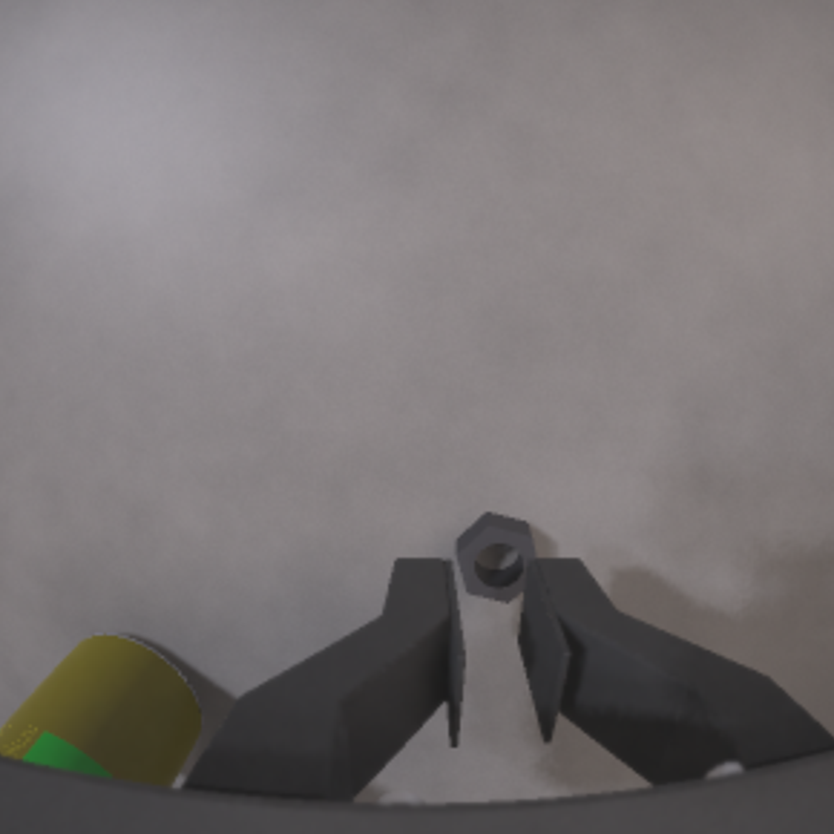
Distance the end effector must still advance to draw level with the nut? 0.030 meters
Distance the end effector must still advance to draw level with point (700, 104)? 0.040 meters
Distance the end effector must still advance to draw level with point (4, 378)? 0.051 meters
